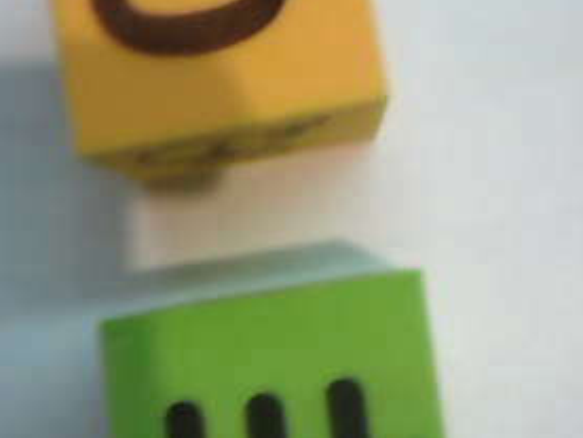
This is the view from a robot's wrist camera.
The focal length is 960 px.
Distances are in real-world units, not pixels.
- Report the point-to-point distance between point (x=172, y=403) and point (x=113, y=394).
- 0.9 centimetres
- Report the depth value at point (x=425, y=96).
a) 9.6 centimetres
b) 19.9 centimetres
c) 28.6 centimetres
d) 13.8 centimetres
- b
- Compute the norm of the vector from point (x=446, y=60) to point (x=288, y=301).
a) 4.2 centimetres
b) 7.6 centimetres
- b
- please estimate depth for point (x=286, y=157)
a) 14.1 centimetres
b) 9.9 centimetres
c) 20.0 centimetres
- c
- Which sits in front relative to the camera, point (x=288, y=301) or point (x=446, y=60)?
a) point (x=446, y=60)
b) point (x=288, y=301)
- b
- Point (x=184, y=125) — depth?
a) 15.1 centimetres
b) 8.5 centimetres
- a
